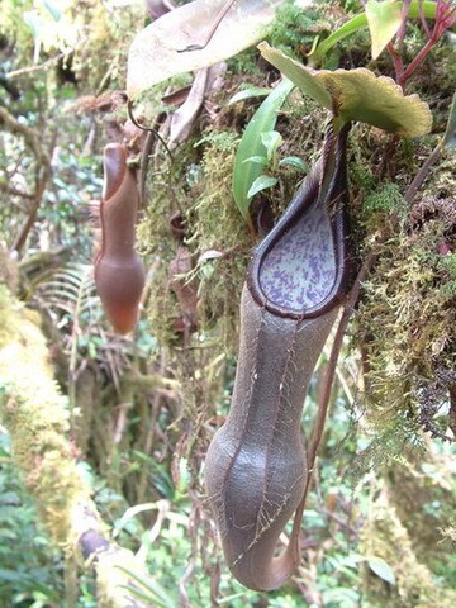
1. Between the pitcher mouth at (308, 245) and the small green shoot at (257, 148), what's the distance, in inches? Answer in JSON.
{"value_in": 2.6}
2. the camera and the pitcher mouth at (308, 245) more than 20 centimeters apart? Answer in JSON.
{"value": true}
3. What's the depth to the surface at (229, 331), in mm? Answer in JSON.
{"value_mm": 528}
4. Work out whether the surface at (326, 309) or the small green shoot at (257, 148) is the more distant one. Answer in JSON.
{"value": "small green shoot at (257, 148)"}
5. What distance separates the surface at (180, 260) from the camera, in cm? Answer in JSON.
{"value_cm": 53.8}
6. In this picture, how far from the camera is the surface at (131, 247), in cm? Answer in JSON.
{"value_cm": 57.7}
